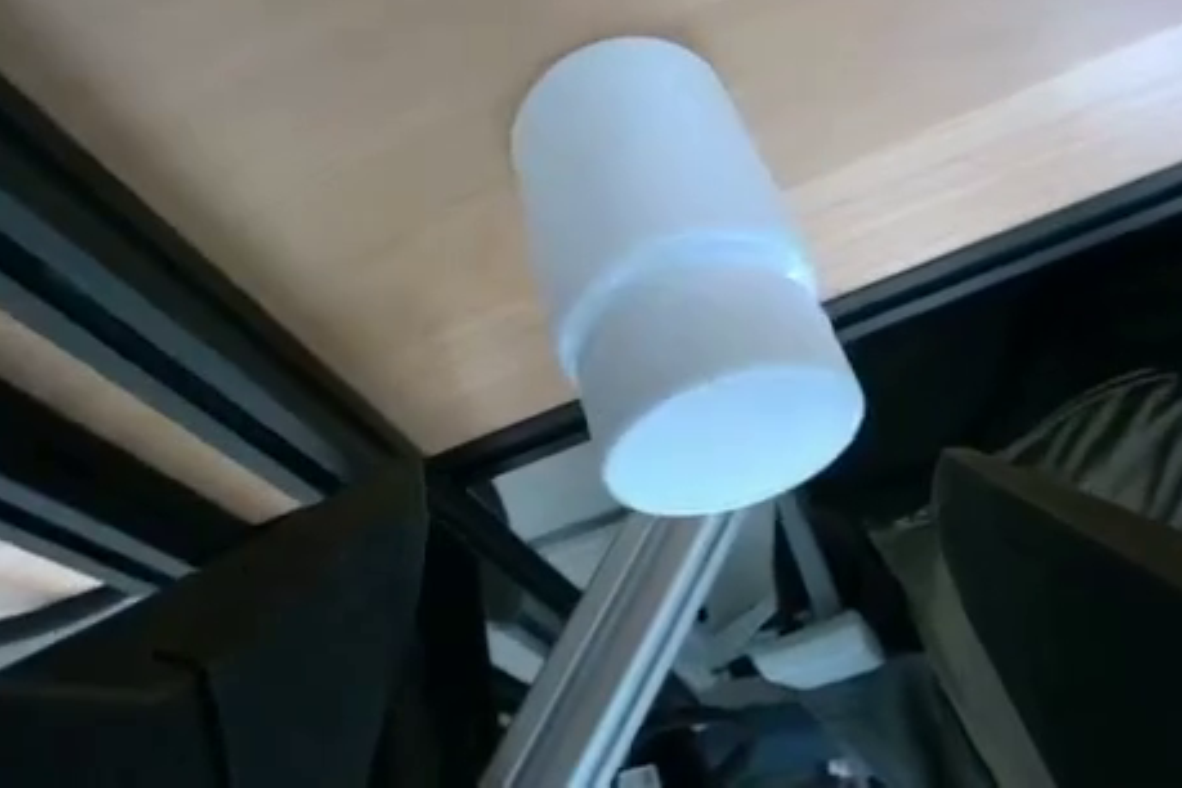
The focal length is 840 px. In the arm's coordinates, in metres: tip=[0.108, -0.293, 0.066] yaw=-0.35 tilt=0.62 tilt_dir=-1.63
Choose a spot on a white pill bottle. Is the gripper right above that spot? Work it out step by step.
White pill bottle: at (668, 248)
Going straight down, the gripper lands at: (661, 434)
Offset right in the picture ≈ 0.007 m
Offset up in the picture ≈ 0.011 m
Picture right, in the arm's axes = (cos(yaw), sin(yaw)) = (cos(-0.35), sin(-0.35)) = (0.939, -0.343)
Picture up, in the arm's axes = (-sin(yaw), cos(yaw)) = (0.343, 0.939)
Move = offset right * picture right + offset up * picture up = 0.007 * (0.939, -0.343) + 0.011 * (0.343, 0.939) = (0.010, 0.008) m
Target = tip + move = (0.108, -0.293) + (0.010, 0.008) = (0.118, -0.285) m
Length of the move = sqrt(0.010^2 + 0.008^2) = 0.013 m
Lined up (within 0.02 m)? 0.013 < 0.02, so yes
